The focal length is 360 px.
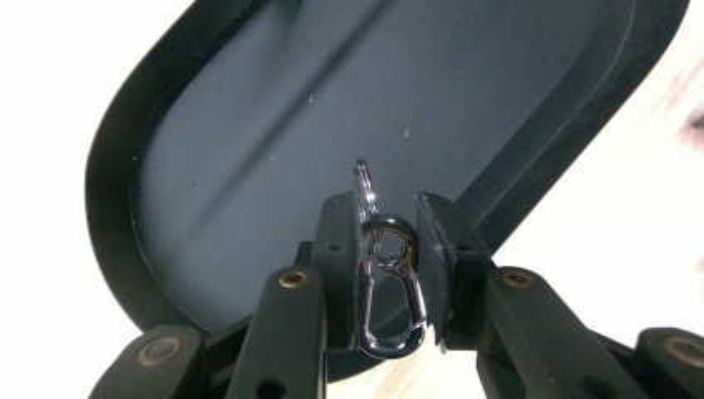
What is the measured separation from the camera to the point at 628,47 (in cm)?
18.0

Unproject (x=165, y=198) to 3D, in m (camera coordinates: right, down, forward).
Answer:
(-0.085, -0.001, 0.164)

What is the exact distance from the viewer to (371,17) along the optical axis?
0.557 ft

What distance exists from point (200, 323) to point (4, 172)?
0.11m

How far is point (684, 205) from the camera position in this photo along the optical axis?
0.19 m

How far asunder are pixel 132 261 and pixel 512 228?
164 mm

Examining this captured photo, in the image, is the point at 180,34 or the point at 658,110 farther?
the point at 658,110

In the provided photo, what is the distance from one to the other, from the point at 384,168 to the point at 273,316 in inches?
4.70

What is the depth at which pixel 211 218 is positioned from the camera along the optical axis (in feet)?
0.54

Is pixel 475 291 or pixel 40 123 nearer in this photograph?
pixel 475 291

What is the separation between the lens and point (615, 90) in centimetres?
17.0

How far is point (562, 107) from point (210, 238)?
183 mm

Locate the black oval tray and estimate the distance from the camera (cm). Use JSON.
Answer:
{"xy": [251, 167], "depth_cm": 16.7}

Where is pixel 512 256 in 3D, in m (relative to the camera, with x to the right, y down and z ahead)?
(0.080, 0.028, 0.179)

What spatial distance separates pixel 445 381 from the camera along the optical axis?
6.97 inches

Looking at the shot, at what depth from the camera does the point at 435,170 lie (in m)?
0.17

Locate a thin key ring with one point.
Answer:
(362, 195)

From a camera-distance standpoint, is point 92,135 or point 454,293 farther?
point 92,135

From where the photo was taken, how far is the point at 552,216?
0.18 m

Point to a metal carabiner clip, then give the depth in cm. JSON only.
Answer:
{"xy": [386, 291], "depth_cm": 17.3}
